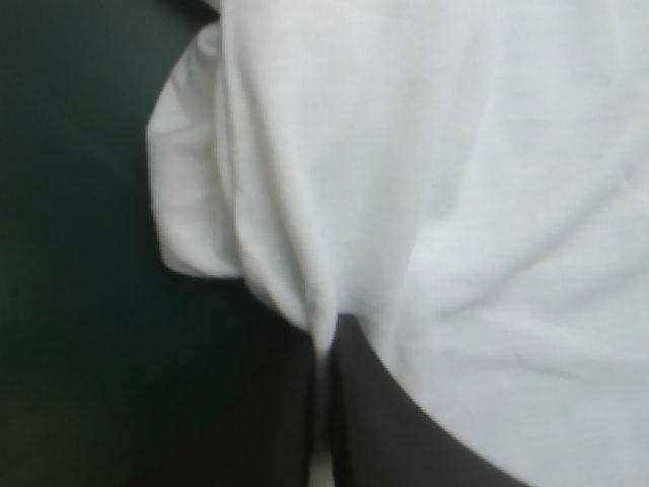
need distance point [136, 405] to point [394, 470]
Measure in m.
0.082 m

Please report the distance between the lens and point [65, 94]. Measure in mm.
112 mm

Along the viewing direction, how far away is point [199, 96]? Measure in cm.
11.6 cm

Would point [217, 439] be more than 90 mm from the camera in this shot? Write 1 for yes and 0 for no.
0

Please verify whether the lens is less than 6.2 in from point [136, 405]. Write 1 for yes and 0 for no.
1

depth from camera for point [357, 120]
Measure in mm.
122 mm

